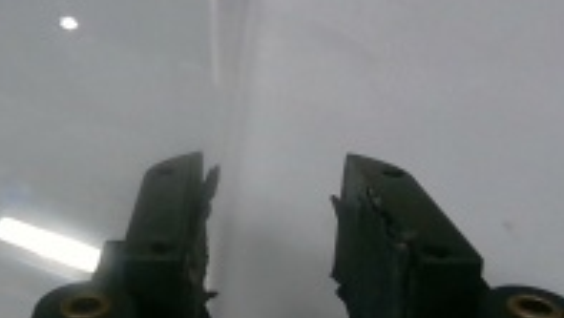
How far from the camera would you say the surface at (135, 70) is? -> Approximately 188 millimeters
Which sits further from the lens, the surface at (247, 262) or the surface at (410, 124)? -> The surface at (410, 124)
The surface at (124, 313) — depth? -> Approximately 67 millimeters
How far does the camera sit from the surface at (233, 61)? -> Approximately 193 millimeters
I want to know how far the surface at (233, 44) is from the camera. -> Approximately 197 millimeters
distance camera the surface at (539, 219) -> Approximately 167 millimeters
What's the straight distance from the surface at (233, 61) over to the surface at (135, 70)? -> Approximately 30 millimeters
